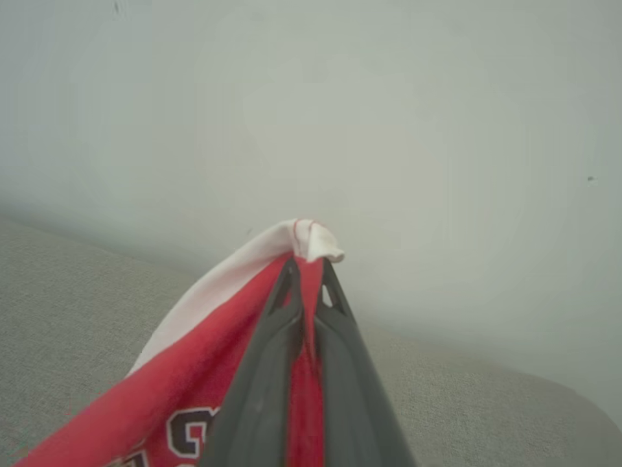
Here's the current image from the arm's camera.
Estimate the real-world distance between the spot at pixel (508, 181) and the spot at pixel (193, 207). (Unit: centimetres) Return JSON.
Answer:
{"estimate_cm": 42.4}
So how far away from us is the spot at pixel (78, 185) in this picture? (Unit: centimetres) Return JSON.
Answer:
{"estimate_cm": 50.3}
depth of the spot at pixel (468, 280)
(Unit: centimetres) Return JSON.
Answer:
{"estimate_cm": 43.3}
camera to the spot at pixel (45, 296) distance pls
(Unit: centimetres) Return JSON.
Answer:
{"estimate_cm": 30.1}
